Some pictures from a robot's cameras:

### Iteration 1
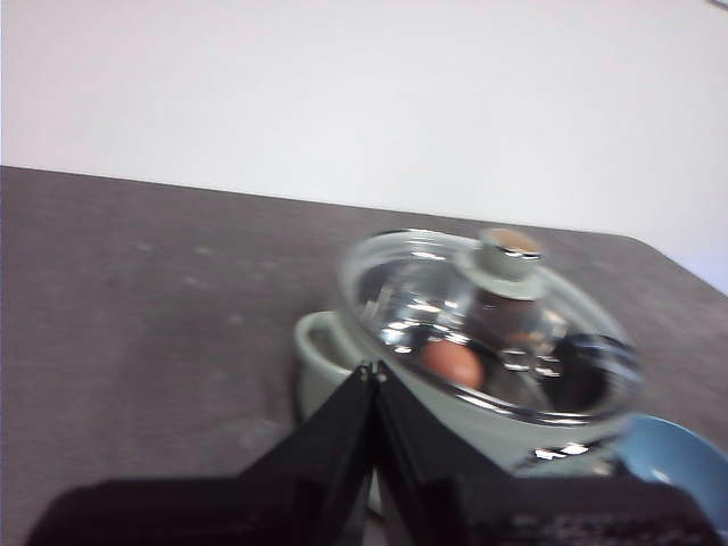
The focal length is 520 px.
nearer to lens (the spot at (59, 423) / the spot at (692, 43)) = spot at (59, 423)

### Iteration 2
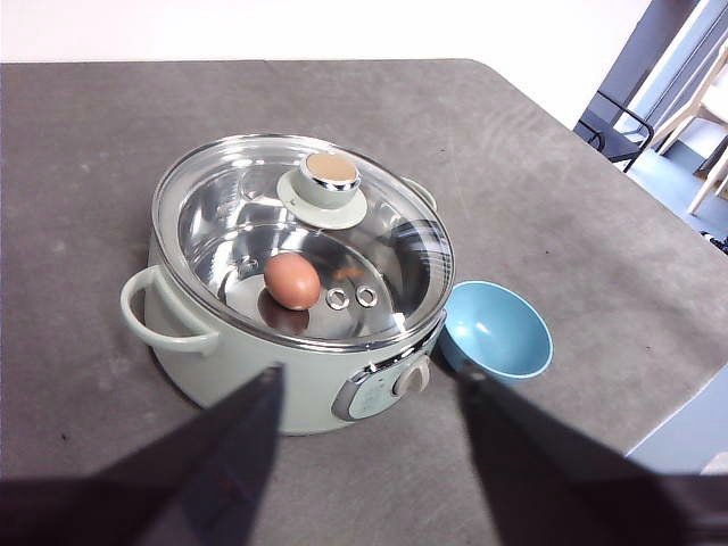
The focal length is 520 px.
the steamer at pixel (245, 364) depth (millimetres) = 350

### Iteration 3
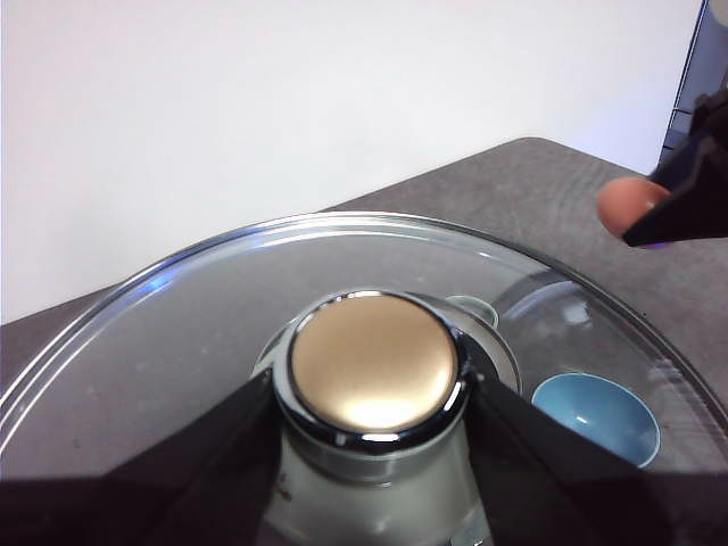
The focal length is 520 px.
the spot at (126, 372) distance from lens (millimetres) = 190
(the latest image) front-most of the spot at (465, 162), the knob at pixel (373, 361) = knob at pixel (373, 361)
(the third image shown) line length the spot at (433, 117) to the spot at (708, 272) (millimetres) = 564
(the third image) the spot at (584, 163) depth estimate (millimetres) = 1104
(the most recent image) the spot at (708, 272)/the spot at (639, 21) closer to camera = spot at (708, 272)
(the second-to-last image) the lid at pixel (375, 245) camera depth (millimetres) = 520
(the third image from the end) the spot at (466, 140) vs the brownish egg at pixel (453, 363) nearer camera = brownish egg at pixel (453, 363)
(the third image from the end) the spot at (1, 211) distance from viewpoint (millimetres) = 577
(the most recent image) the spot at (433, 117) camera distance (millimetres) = 1052
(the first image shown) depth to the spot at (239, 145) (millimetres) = 787
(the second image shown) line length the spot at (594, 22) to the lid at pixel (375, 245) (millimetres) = 1243
